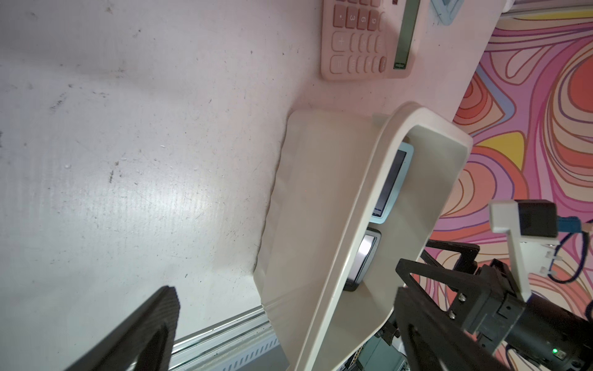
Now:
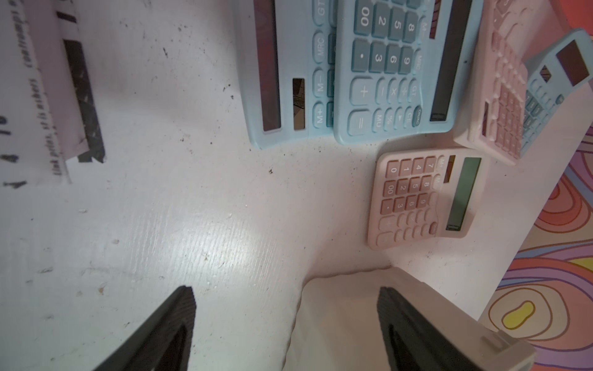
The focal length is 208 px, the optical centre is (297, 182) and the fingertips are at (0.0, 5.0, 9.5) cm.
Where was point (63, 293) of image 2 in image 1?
out of view
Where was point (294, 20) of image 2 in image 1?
out of view
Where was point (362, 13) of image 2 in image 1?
out of view
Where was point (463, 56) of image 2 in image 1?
out of view
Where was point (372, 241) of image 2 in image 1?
[326, 66]
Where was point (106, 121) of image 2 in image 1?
out of view
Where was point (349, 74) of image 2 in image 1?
out of view
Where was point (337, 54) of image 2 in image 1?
out of view
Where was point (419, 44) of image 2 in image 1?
out of view
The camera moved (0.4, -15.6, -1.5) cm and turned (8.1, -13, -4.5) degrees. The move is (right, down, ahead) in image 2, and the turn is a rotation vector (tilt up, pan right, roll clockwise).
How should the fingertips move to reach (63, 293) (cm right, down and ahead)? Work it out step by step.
In image 1: out of view, so can't triangulate
Estimated depth ≈ 15.0 cm
Right of the camera ≈ -16.9 cm
Down from the camera ≈ 7.5 cm
Offset = (right, down, depth) - fingertips = (-16.9, 7.5, 15.0) - (0.0, 5.0, 9.5) = (-16.9, 2.5, 5.5) cm
Would closing now pinch that exact spot? no
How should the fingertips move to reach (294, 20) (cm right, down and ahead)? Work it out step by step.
In image 1: out of view, so can't triangulate
Estimated depth ≈ 12.5 cm
Right of the camera ≈ -0.2 cm
Down from the camera ≈ -9.1 cm
Offset = (right, down, depth) - fingertips = (-0.2, -9.1, 12.5) - (0.0, 5.0, 9.5) = (-0.2, -14.1, 3.0) cm
Would closing now pinch that exact spot? no
